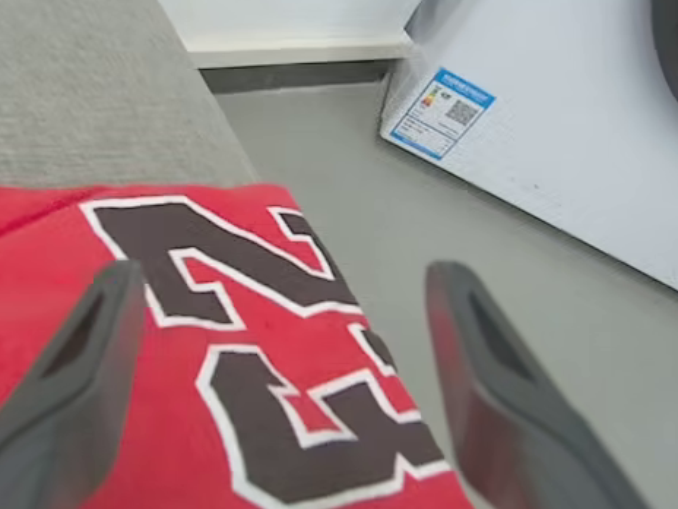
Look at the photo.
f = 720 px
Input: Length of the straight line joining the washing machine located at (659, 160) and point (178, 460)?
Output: about 78.0 centimetres
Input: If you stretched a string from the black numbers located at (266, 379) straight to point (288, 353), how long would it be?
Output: about 1.2 centimetres
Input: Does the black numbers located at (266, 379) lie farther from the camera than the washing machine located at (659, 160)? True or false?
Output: false
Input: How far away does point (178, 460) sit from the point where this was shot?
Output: about 13.8 centimetres
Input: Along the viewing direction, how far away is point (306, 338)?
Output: about 17.8 centimetres
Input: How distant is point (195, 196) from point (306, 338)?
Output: about 5.5 centimetres
